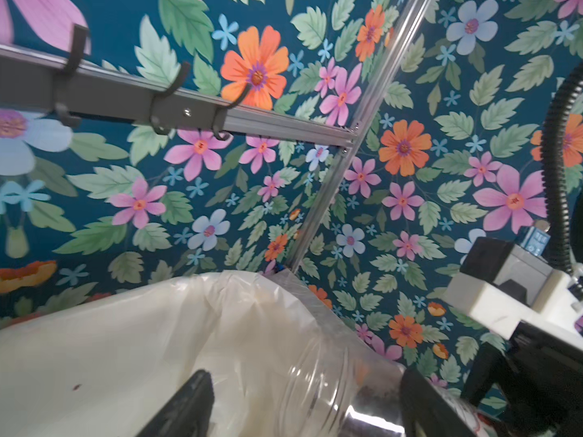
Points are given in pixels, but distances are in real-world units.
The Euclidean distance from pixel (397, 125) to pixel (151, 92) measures 0.517 metres.
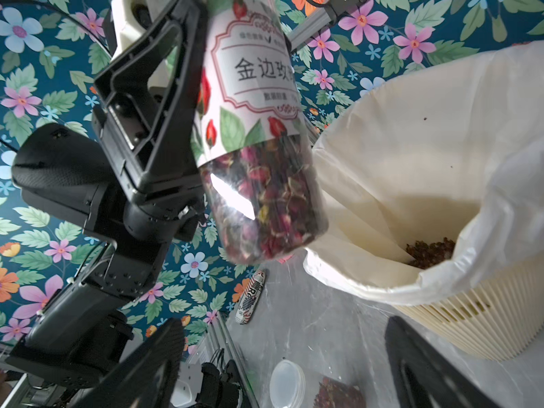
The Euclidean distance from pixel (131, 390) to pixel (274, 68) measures 0.126 metres.
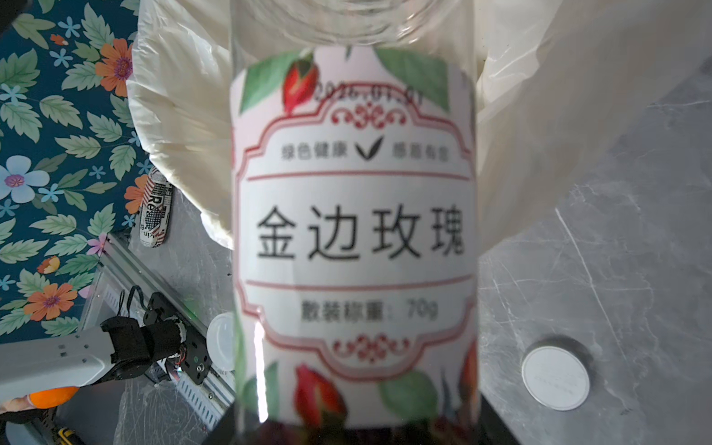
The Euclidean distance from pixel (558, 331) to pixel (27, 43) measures 0.870 metres.
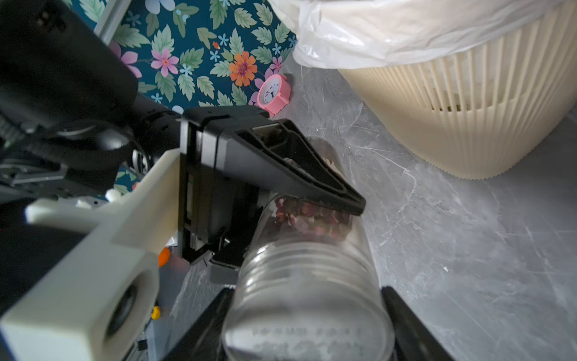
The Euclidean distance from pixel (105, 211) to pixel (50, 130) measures 0.068 metres.
